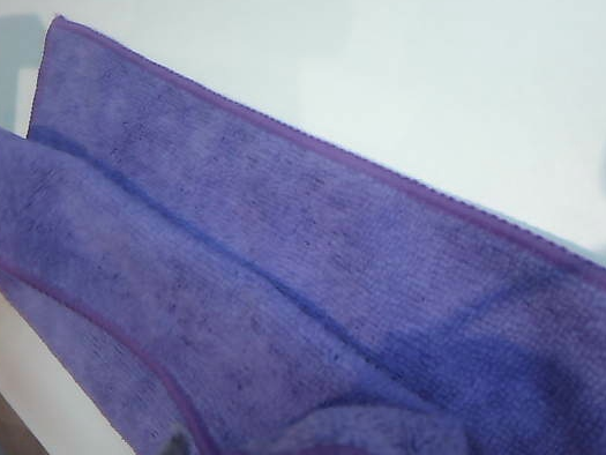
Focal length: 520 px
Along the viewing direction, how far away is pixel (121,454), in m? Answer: 0.237 metres
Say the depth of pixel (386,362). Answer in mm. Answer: 155 millimetres
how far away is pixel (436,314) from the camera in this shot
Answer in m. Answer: 0.147 metres
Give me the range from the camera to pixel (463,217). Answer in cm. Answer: 14.6 centimetres
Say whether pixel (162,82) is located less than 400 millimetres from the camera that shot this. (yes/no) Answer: yes
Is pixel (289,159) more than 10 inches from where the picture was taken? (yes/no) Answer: no
